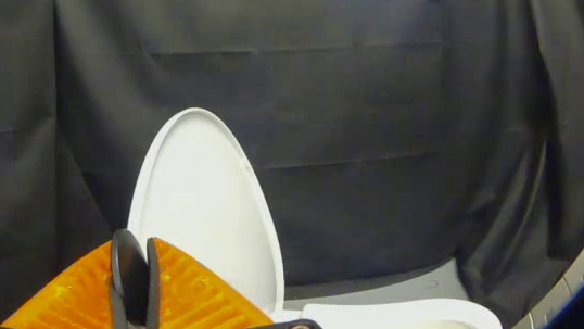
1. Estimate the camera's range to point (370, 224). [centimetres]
121.8
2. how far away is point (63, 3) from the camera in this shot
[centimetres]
76.4
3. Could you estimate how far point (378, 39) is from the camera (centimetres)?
104.8
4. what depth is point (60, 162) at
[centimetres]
85.5
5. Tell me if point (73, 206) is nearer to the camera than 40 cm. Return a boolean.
false
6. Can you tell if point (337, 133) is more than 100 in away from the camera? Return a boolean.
false
